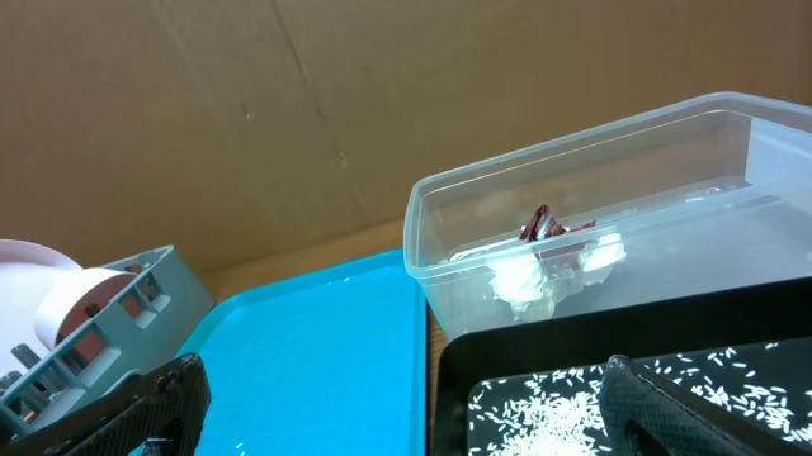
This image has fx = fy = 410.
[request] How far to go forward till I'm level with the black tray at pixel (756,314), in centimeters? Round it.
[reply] roughly 14 centimeters
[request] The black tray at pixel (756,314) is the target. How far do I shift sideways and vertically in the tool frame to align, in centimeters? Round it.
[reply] right 22 centimeters, then down 9 centimeters
